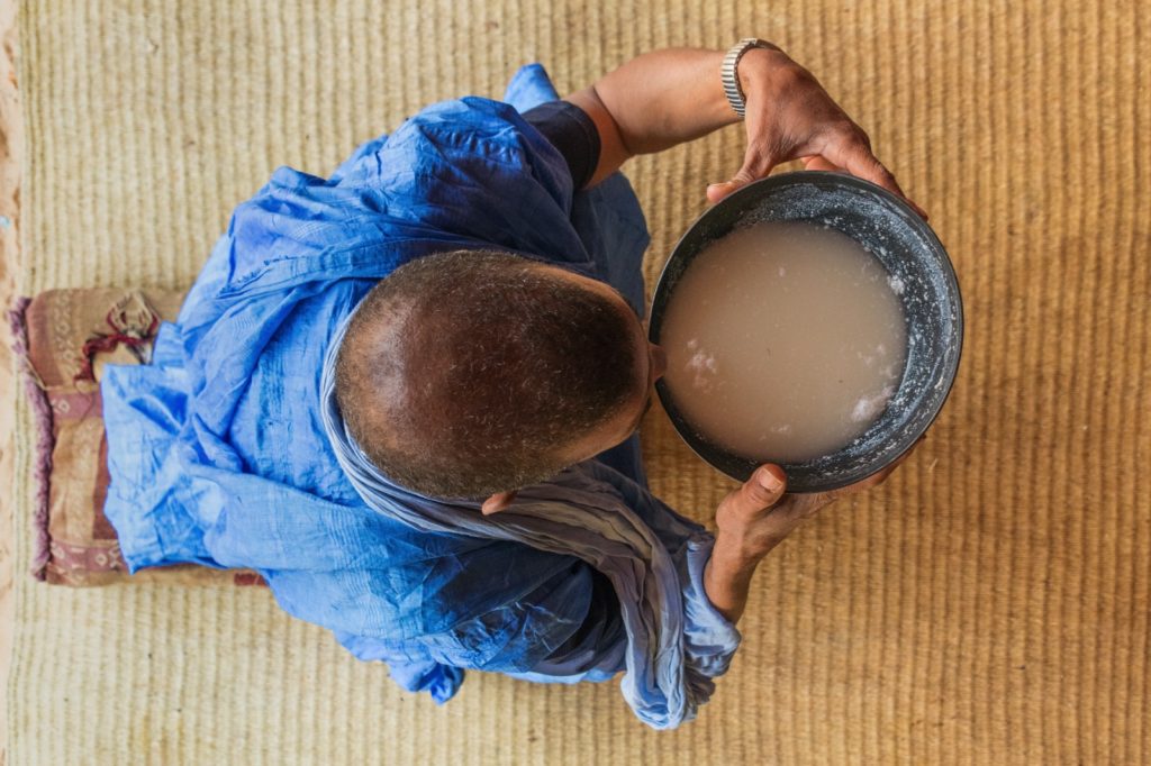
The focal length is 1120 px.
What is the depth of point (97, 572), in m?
1.301
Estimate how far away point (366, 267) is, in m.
0.854
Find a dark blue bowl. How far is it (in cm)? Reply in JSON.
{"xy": [916, 300], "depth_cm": 86.1}
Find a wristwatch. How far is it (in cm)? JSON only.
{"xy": [733, 73], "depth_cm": 101.7}
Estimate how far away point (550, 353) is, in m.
0.733
